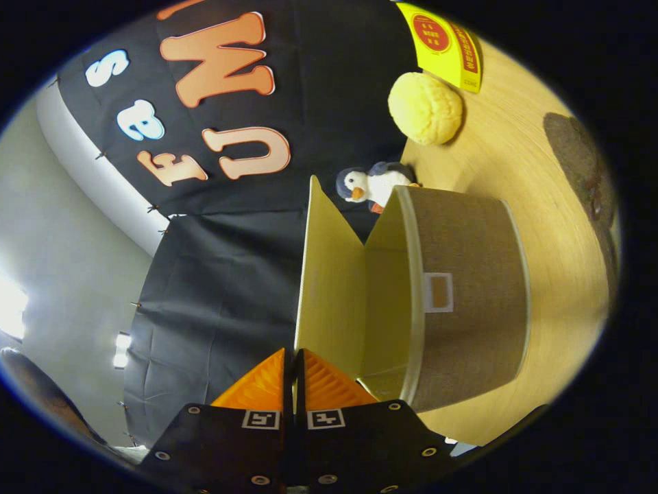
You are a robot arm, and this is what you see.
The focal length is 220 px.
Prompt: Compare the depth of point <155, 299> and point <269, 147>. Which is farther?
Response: point <155, 299>

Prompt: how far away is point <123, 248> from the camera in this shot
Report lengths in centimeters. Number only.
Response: 174.8

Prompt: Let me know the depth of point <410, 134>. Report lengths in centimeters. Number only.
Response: 34.2

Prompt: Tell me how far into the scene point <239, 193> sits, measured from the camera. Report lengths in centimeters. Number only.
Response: 98.1

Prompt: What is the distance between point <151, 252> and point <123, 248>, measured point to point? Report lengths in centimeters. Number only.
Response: 41.6

